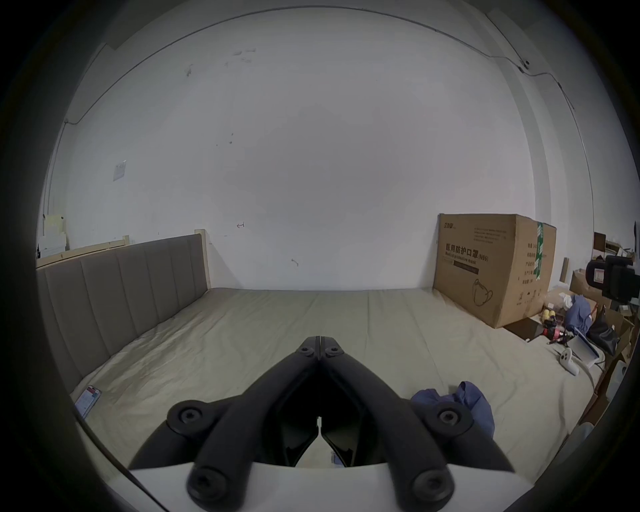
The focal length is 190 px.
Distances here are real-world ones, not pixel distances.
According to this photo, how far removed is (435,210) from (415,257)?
1.141ft

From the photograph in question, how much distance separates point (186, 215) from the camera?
3.478 feet

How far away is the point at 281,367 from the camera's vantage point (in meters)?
0.07

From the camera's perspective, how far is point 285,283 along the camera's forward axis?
1.15 metres

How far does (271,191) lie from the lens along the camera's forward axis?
41.33 inches

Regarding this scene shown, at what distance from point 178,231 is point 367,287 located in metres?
1.34

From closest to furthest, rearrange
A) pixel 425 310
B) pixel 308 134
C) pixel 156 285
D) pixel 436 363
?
pixel 436 363 < pixel 156 285 < pixel 425 310 < pixel 308 134

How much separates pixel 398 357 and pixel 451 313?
0.47 m

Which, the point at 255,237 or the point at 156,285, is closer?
the point at 156,285

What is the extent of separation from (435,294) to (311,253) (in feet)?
2.66

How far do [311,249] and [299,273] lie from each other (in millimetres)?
162

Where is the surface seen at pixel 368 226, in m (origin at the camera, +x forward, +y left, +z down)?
(1.093, -0.284, -0.182)

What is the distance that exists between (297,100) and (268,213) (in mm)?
775

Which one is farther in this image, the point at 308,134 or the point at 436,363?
the point at 308,134

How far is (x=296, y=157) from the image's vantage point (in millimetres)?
1013

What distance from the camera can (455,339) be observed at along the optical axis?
55.1cm

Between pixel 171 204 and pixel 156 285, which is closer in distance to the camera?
pixel 156 285

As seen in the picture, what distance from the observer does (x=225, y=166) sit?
3.319 ft

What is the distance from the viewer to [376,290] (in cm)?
110.6

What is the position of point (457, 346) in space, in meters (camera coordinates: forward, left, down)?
(0.510, -0.492, 0.321)

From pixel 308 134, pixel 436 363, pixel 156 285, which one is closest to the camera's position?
pixel 436 363

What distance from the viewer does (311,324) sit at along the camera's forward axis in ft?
2.40

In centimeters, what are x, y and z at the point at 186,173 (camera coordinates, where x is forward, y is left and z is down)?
(100.6, 92.4, -57.1)
